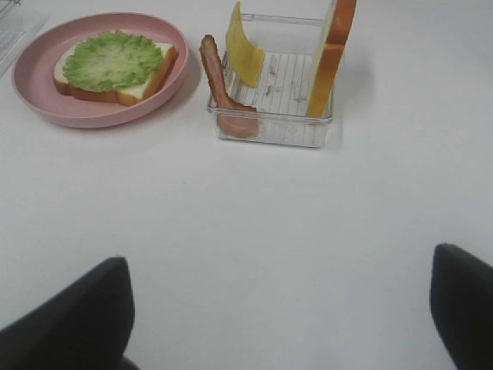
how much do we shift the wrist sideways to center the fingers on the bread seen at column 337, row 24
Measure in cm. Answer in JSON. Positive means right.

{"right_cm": 6.6}

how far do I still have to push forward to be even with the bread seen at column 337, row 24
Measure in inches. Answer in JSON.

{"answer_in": 13.1}

